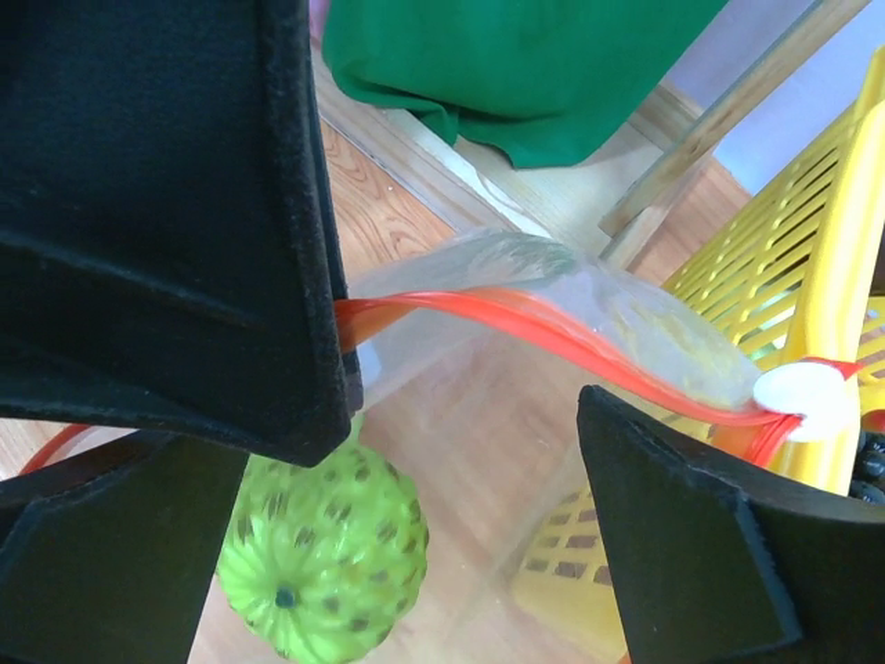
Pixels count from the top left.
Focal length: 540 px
[request] How far laterally do the gripper fingers have to travel to be aligned with the ridged green plastic toy fruit at pixel <324, 552>? No need to be exact.
[reply] left 3 centimeters
[request] distance from camera to the ridged green plastic toy fruit at pixel <324, 552>? No need to be exact.
[reply] 17 centimeters
